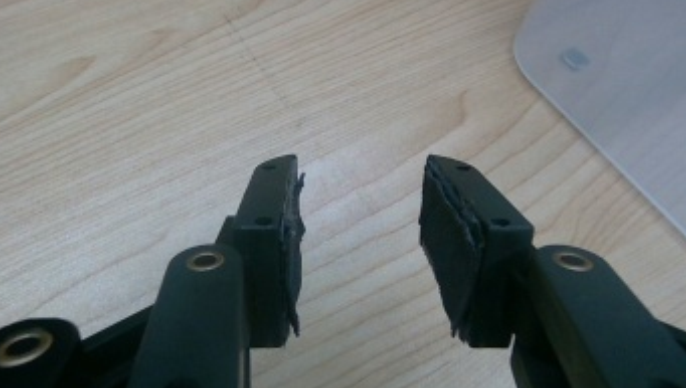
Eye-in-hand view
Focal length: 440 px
distance the spot at pixel column 554, row 332 and the spot at pixel column 503, row 13
[inches] Reply in plain English. Answer: Somewhere around 7.6 inches.
Give me the direct distance from the spot at pixel column 624, row 370 to the spot at pixel column 447, row 208. [inches] Reply in plain English. Answer: Approximately 1.8 inches.
Between the spot at pixel column 47, row 31 and the spot at pixel column 250, row 246, how far is it in inches? Reply in plain English. Answer: Just about 7.2 inches.
